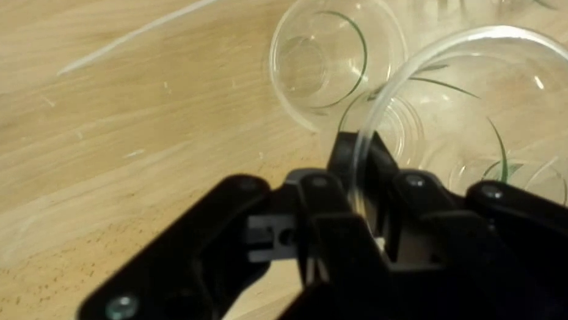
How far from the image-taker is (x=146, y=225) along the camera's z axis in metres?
0.384

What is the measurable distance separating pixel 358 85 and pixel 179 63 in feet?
0.519

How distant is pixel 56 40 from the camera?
0.352 metres

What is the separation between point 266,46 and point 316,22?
4.9cm

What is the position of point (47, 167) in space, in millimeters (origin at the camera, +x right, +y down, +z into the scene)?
(-192, 6, 364)

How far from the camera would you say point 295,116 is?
395 millimetres

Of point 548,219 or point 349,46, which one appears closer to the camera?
point 548,219

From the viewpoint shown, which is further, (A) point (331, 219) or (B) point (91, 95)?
(B) point (91, 95)

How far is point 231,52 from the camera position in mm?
377

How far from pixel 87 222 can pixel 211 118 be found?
0.440 ft

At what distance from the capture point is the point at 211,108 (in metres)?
0.381

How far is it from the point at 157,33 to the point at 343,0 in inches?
6.36

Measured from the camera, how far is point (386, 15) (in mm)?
397

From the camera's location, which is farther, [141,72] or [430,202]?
[141,72]

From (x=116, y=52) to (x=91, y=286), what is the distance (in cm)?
19.8

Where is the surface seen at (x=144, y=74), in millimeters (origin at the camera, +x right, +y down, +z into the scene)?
(-115, -70, 367)

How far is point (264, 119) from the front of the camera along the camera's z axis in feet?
1.280

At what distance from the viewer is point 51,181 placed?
365mm

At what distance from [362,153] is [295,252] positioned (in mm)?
45

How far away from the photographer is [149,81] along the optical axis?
1.210 feet

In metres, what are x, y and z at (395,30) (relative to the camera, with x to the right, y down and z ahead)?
(0.100, -0.116, 0.401)
